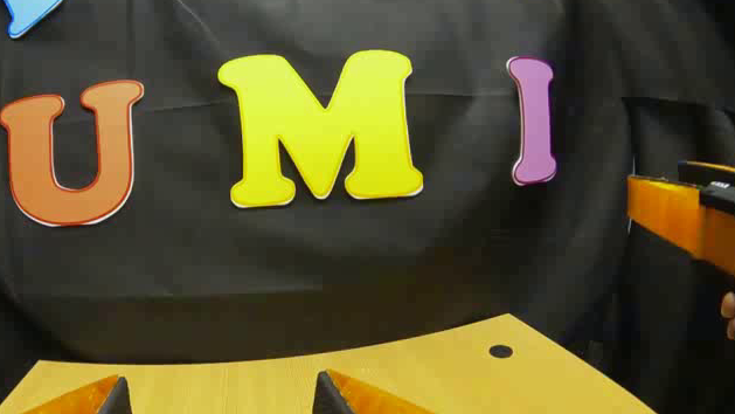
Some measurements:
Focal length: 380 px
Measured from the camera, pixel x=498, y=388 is 574 mm away.
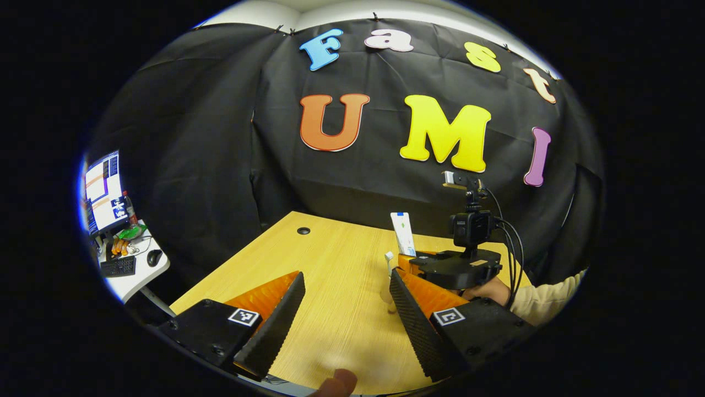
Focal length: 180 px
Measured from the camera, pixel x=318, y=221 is 700 mm away.
